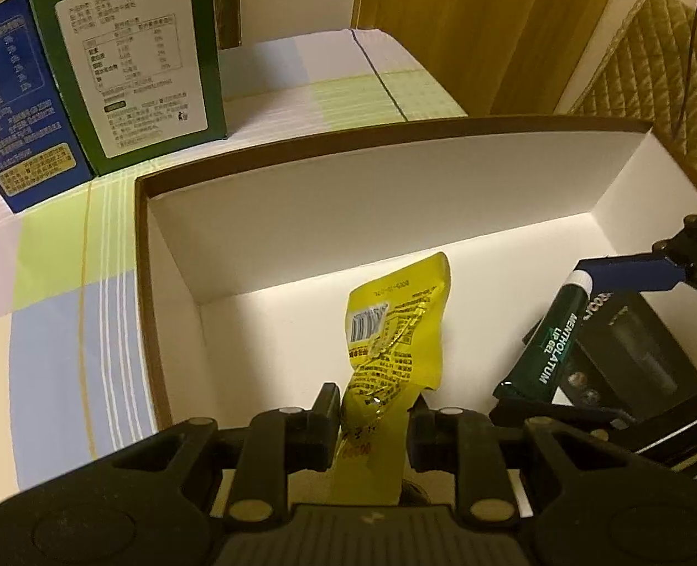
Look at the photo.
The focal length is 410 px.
Tell me the distance between the camera and the crinkled yellow foil snack packet @ (395,341).
Approx. 15.6 centimetres.
Estimate, in the real 3D scene, the distance from the crinkled yellow foil snack packet @ (395,341) to the black flat case @ (636,344).
Approx. 17.3 centimetres.
Quick one: depth of the black flat case @ (636,344)?
Approx. 21.1 centimetres.
Range to the surface at (397,152)?
Approx. 19.3 centimetres.
